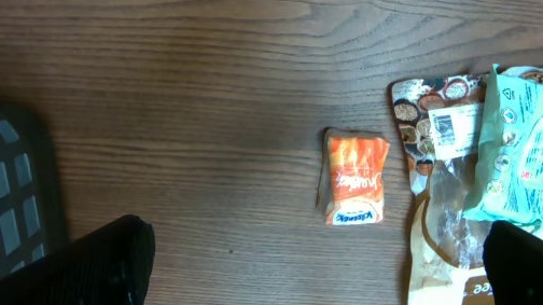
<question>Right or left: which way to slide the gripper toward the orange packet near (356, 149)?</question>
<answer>Right, that's it.</answer>
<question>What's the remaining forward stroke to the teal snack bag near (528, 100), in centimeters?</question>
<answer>Around 16.9 centimeters forward.</answer>
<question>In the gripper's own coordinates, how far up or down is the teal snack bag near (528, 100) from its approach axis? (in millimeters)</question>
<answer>You'd move 36 millimeters down.</answer>
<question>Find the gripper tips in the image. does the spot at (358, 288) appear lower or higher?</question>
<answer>The spot at (358, 288) is lower in the image.</answer>
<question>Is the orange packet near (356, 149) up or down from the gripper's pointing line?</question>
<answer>The gripper should go down.</answer>
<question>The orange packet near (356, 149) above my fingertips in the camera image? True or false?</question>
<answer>True.</answer>
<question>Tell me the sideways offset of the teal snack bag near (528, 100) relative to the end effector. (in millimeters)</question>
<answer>Close to 161 millimeters right.</answer>
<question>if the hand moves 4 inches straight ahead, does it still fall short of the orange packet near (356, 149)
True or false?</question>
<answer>true</answer>
